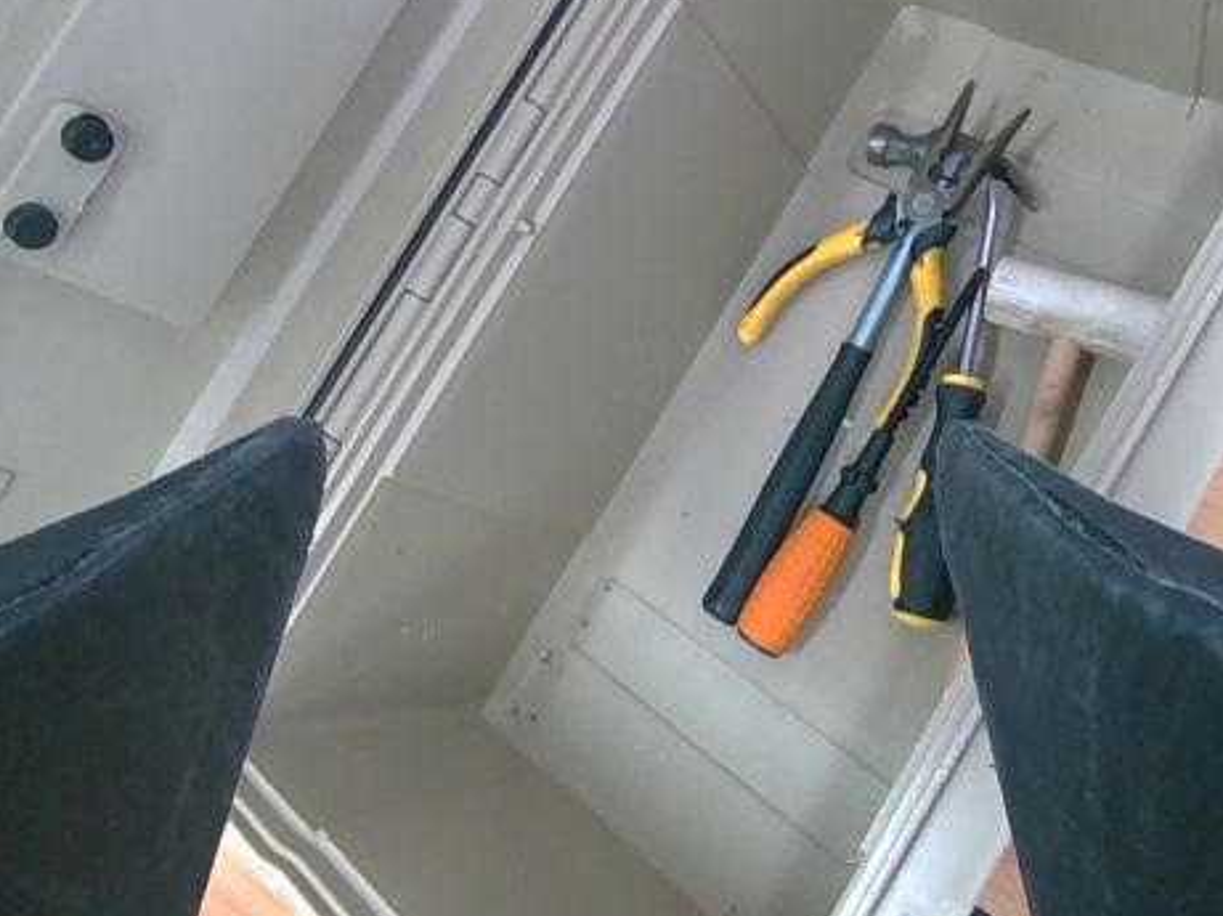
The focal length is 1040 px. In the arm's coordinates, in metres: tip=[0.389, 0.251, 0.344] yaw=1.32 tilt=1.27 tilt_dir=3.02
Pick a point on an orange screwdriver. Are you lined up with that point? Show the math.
Orange screwdriver: at (807, 590)
Spot straight below the gripper: (953, 629)
Error right in the image ~ -0.055 m
Error up in the image ~ 0.016 m
Image right, in the arm's axes = (cos(yaw), sin(yaw)) = (cos(1.32), sin(1.32)) = (0.248, 0.969)
Image up, in the arm's axes = (-sin(yaw), cos(yaw)) = (-0.969, 0.248)
Move = error right * image right + error up * image up = -0.055 * (0.248, 0.969) + 0.016 * (-0.969, 0.248) = (-0.029, -0.049) m
Goal = tip + move = (0.389, 0.251) + (-0.029, -0.049) = (0.360, 0.202) m
Length of the move = sqrt((-0.029)**2 + (-0.049)**2) = 0.057 m
Lined up (within 0.02 m)? 0.057 >= 0.02, so no
